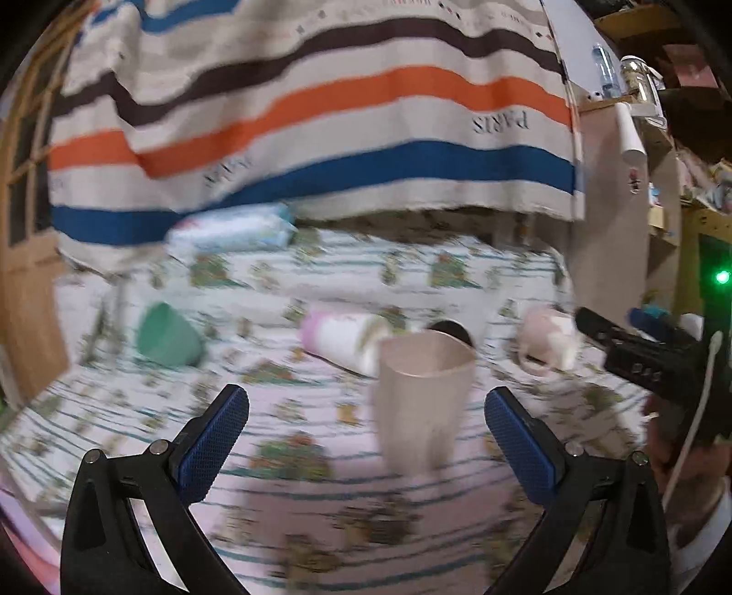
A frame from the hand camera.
How far is the spot at (x=310, y=362) from me, looking through this camera (cm)? Leave out the unit.
39.0

How far back from the lens is the spot at (x=567, y=320) (cm)? Leave out the unit.
33.7

Where along the depth axis is the spot at (x=147, y=333), counting from the camera (cm)? Leave out the unit.
34.5

I want to know how far the spot at (x=279, y=475) is from the camera. [cm] Leave out the unit.
19.7

Any idea how far the spot at (x=445, y=241) is from the spot at (x=310, y=362) (cm)? Leave out the unit.
34.2

distance camera the spot at (x=335, y=151)
[cm] Leave out the unit.
41.8

What's the distance from my viewpoint to the spot at (x=338, y=219) (cm)? Leave out the unit.
56.2

Report the depth value at the spot at (x=445, y=241). [cm] Leave out the unit.
52.8

